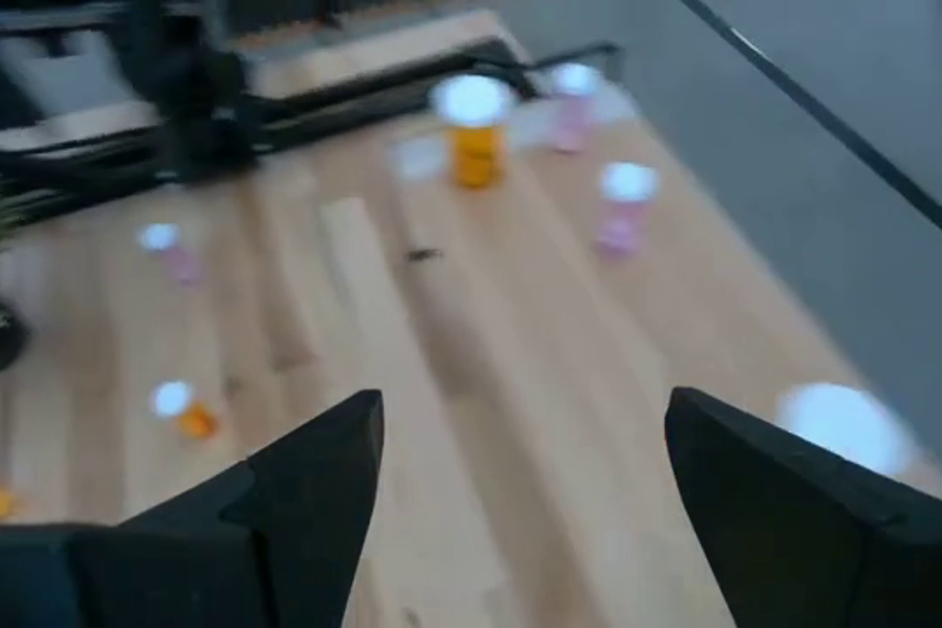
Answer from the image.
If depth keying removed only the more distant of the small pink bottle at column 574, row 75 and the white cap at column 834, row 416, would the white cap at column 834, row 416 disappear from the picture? no
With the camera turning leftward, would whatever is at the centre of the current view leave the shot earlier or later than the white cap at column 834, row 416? later
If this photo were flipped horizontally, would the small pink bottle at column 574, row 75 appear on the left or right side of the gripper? left
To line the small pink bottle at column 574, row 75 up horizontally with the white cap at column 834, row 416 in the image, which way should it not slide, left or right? left
